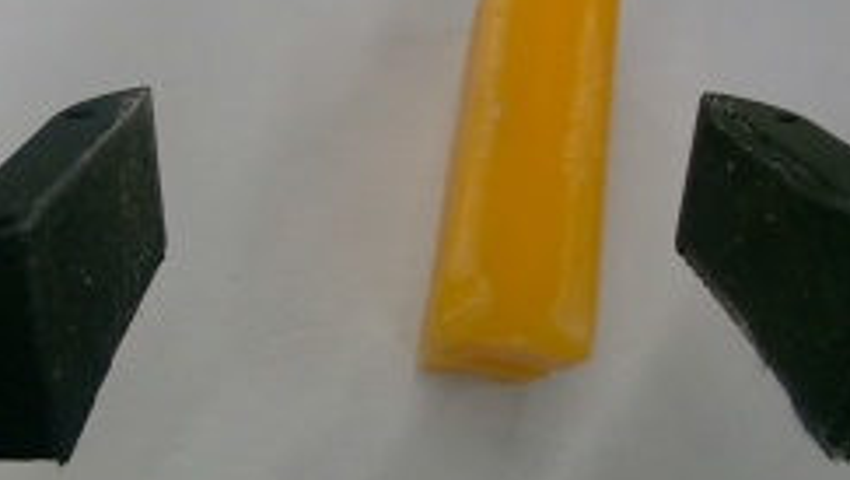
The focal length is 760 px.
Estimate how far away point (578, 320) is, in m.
0.139
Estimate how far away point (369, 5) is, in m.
0.245
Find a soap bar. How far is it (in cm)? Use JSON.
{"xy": [512, 310], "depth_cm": 13.9}
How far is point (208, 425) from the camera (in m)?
0.198
